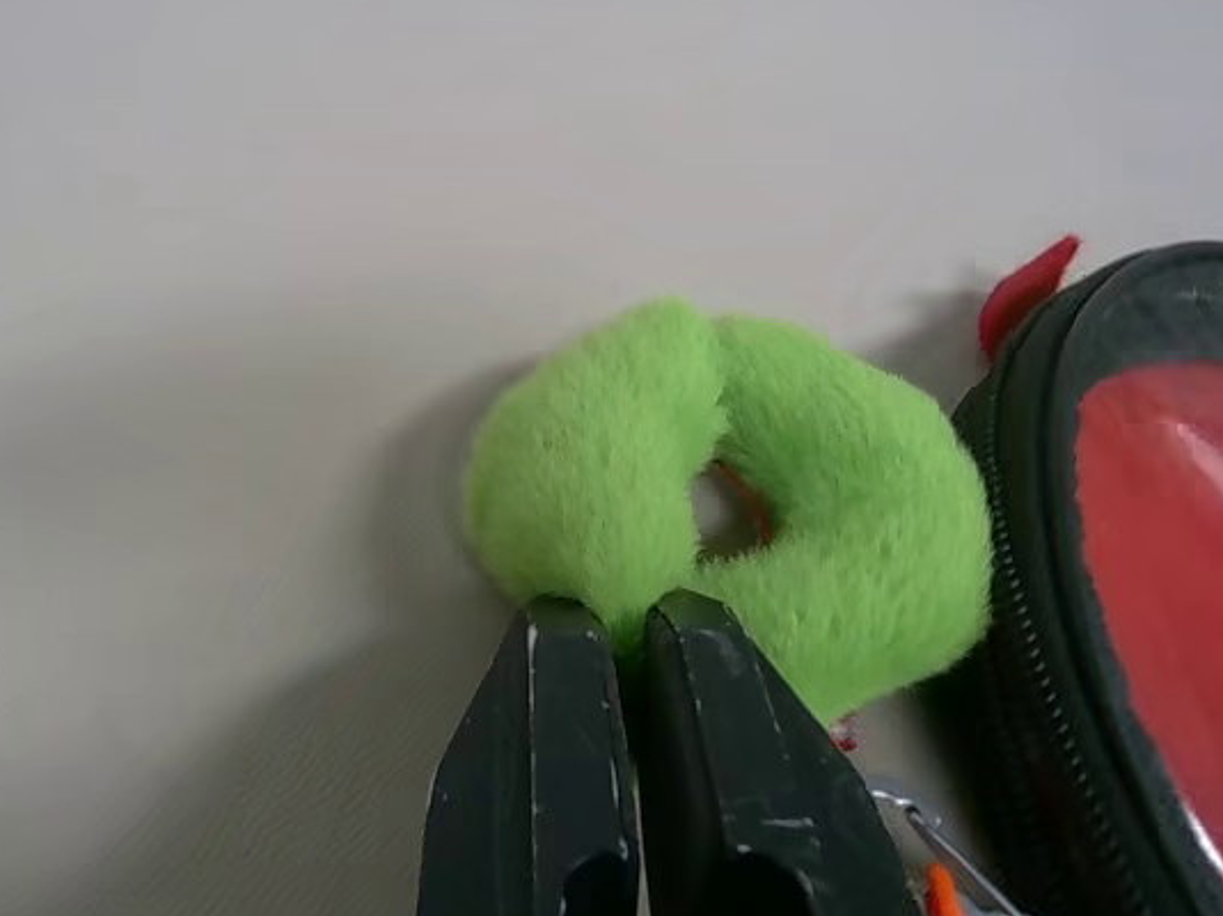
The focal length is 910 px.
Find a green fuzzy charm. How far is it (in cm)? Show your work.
Location: (864, 596)
Opposite edges: (487, 413), (988, 585)
Span in pixels = √((988 − 487)² + (585 − 413)²) = 530 px
Actual span ≈ 6.0 cm
Distance = focal length × actual span / span in pixels = 910 × 6.0 / 530 = 10.3 cm
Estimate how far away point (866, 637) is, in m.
0.097
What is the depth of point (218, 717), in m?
0.097
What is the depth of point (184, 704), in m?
0.096
